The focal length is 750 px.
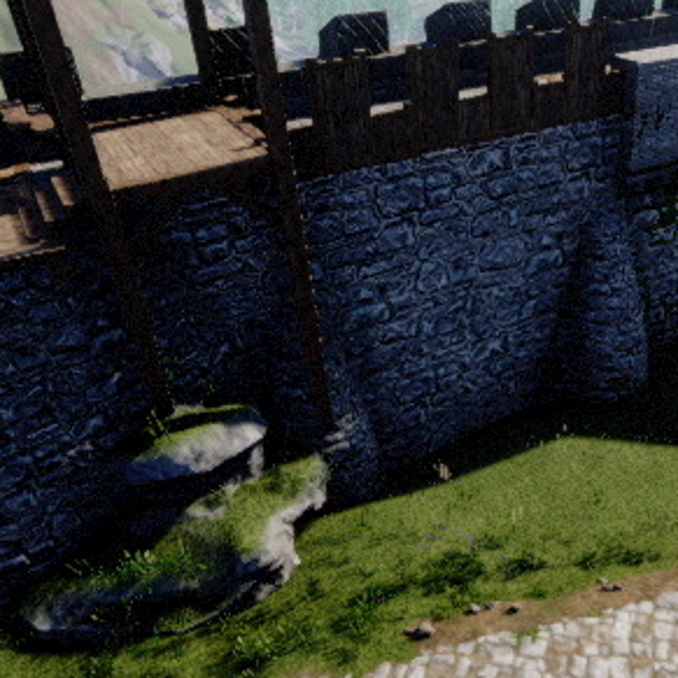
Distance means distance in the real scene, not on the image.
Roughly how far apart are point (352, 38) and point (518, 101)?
446 cm

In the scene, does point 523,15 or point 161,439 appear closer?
point 161,439

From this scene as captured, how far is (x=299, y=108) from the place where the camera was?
1804cm

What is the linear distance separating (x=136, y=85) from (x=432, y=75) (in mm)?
6441

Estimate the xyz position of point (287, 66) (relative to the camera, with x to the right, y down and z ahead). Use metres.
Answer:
(-1.01, -6.28, 17.92)

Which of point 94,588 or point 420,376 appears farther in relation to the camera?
point 420,376

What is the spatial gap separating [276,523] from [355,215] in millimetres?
6405

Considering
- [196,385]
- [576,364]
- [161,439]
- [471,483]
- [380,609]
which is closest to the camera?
[380,609]

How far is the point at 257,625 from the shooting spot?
1382cm

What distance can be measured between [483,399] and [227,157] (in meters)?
9.69

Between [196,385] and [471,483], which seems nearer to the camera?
[196,385]

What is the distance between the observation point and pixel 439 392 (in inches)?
749

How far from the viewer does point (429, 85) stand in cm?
1509

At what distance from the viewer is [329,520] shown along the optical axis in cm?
1647

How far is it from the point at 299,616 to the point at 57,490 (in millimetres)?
4737

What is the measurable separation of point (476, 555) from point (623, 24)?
1569 centimetres

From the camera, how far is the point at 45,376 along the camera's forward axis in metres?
13.6

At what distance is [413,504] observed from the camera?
55.1 ft

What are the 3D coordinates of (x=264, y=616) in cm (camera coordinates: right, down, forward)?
(-124, 506, 1399)

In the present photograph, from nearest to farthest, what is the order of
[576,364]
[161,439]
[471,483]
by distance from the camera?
[161,439] → [471,483] → [576,364]

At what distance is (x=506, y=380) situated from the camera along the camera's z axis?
65.1ft

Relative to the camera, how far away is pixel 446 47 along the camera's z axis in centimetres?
1487

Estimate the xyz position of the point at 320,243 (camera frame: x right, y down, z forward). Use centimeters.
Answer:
(-25, -196, 1580)
